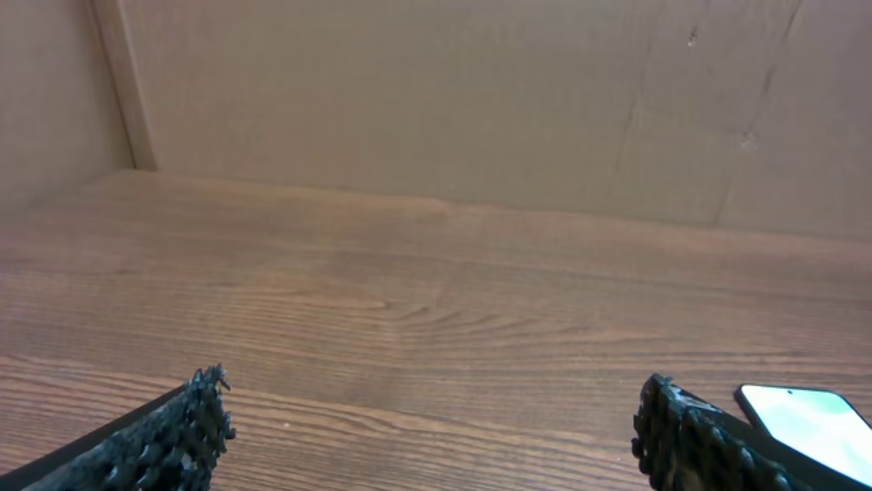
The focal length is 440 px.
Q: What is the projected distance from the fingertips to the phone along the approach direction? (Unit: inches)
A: 5.9
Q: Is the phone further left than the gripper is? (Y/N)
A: N.
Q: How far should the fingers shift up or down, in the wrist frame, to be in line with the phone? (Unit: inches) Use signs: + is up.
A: -6.6
